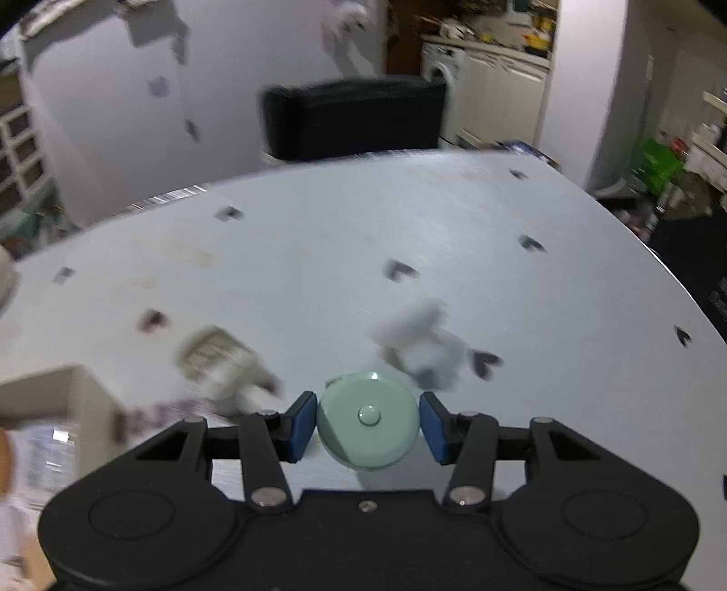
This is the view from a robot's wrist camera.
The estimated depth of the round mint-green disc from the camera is 5in.
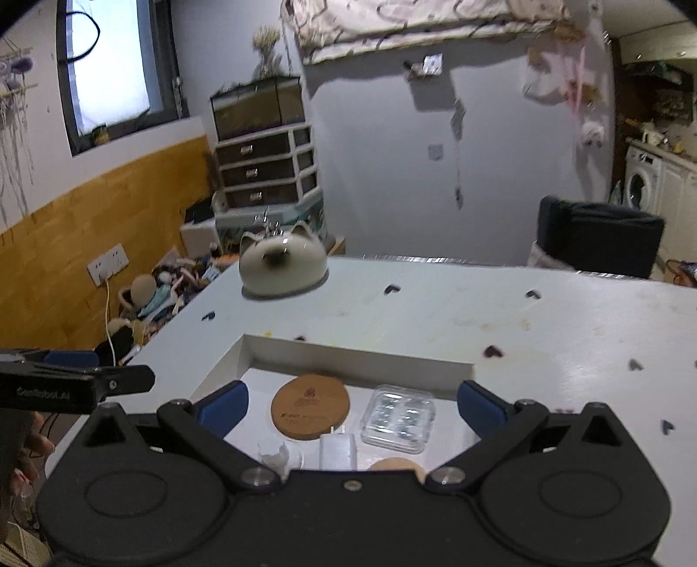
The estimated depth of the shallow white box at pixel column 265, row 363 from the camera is 18in.
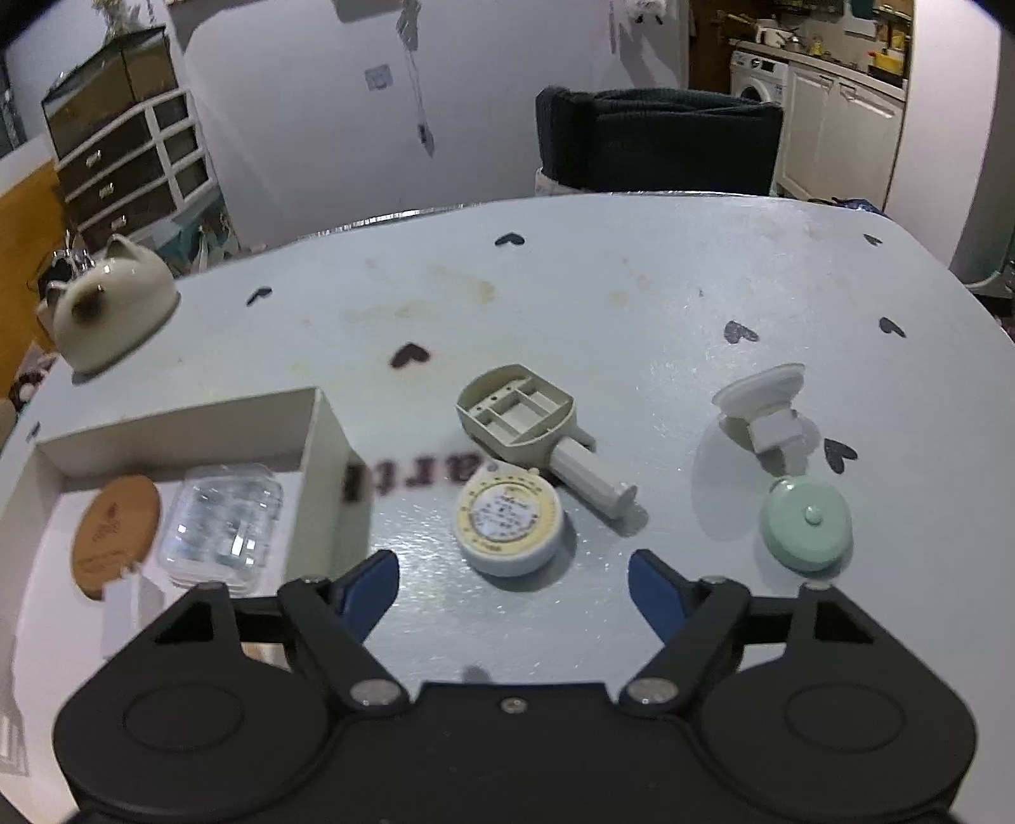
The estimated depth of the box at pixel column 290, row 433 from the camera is 10in.
